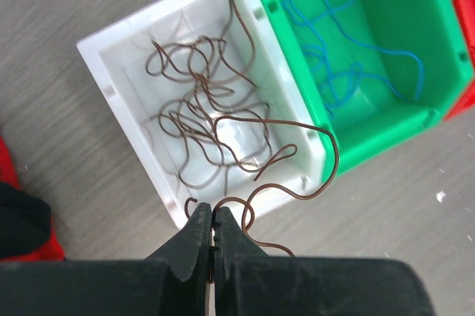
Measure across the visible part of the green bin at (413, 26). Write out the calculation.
Physical span: about 12.1 cm
Edge pixels: (299, 87), (457, 19)
Span in pixels = sqrt((457 - 299)^2 + (87 - 19)^2) = 172 px
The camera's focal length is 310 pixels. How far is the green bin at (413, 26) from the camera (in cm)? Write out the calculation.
Distance = focal length * physical span / span in pixels = 310 * 12.1 / 172 = 21.8 cm
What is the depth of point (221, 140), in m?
0.286
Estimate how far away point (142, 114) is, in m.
0.265
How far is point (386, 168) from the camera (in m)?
0.312
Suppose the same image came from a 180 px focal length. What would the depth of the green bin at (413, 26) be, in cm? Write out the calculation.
Distance = focal length * physical span / span in pixels = 180 * 12.1 / 172 = 12.7 cm
